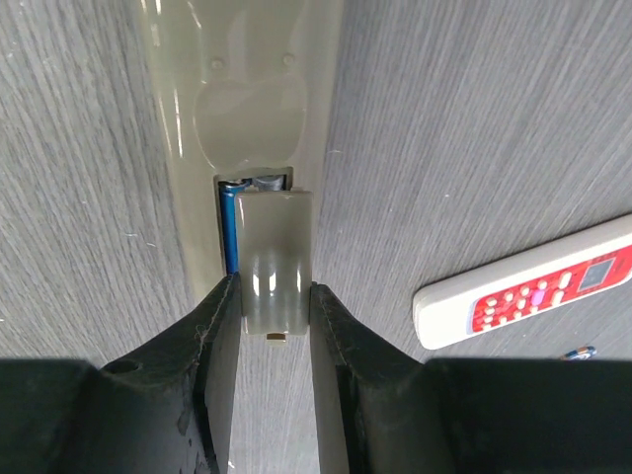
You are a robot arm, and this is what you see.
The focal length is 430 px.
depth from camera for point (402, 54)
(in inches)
5.4
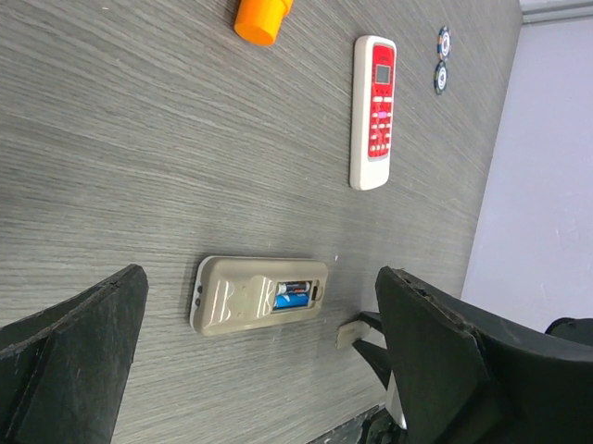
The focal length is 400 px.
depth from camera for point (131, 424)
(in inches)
8.9
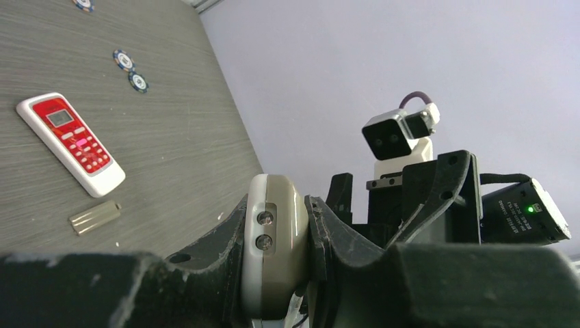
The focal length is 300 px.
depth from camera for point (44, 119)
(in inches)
13.0
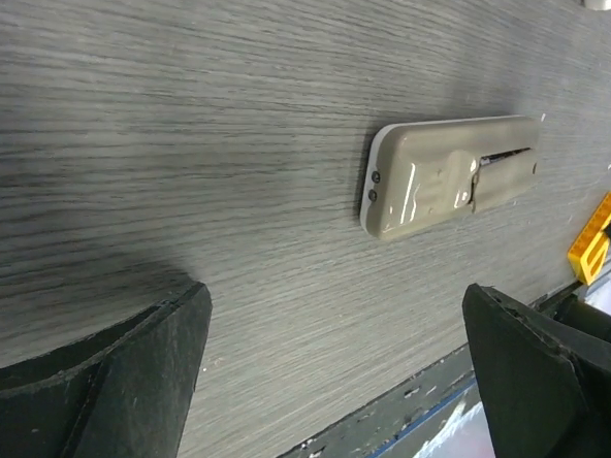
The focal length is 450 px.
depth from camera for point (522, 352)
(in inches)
3.8
